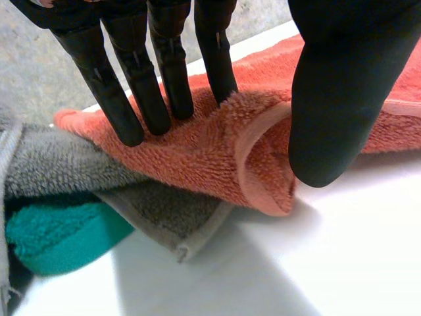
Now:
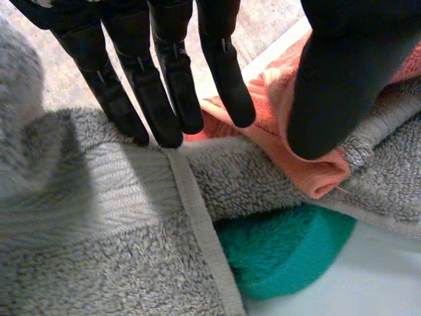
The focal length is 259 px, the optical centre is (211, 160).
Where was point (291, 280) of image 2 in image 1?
[59, 261]
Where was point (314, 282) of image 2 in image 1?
[81, 266]
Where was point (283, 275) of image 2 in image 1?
[51, 256]
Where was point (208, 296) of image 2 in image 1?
out of view
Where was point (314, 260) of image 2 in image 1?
[83, 249]
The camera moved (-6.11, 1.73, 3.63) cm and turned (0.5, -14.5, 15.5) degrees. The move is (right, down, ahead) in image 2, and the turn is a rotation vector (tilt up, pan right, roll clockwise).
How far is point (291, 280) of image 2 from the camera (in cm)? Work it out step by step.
In image 1: (59, 261)
Lens distortion: small
Without the rotation = (59, 261) rotated by (-0.5, 14.5, -15.5) degrees = (165, 280)
Shift in x = 165 - 291 = -126 px
Pixels from centre = 165 - 211 = -46 px
Depth = (focal length * move right - pixels from centre * move ahead) / shift = (259 * (-6.11) - (-46) * 3.63) / (-126) = (-1582.49 - (-166.98)) / (-126) = -1415.51 / (-126) = 11.2 cm
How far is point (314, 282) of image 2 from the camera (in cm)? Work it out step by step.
In image 1: (81, 266)
Lens distortion: small
Without the rotation = (81, 266) rotated by (-0.5, 14.5, -15.5) degrees = (184, 281)
Shift in x = 184 - 314 = -130 px
Pixels from centre = 184 - 211 = -27 px
Depth = (focal length * move right - pixels from centre * move ahead) / shift = (259 * (-6.11) - (-27) * 3.63) / (-130) = (-1582.49 - (-98.01)) / (-130) = -1484.48 / (-130) = 11.4 cm
